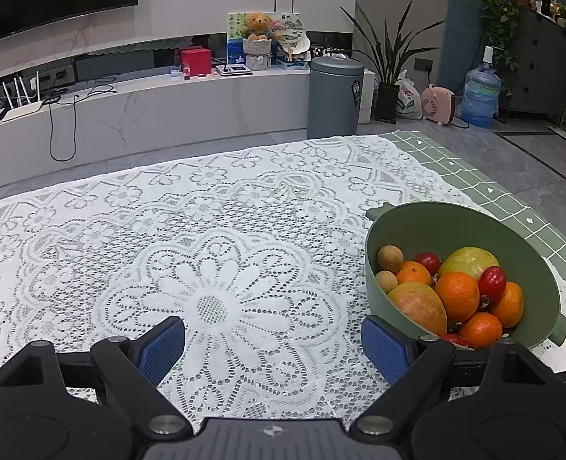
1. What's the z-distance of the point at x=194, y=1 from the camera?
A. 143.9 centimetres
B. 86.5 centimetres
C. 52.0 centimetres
A.
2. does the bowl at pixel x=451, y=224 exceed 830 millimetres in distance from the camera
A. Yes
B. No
B.
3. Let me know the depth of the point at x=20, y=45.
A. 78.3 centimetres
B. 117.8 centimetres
B.
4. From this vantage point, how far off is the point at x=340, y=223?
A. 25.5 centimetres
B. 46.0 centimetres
B.
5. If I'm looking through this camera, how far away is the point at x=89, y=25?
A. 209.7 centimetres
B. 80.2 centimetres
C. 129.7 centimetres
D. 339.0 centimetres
C.
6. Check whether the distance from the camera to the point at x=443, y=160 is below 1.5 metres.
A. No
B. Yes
B.
